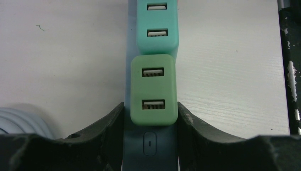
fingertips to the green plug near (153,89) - 6.6 cm
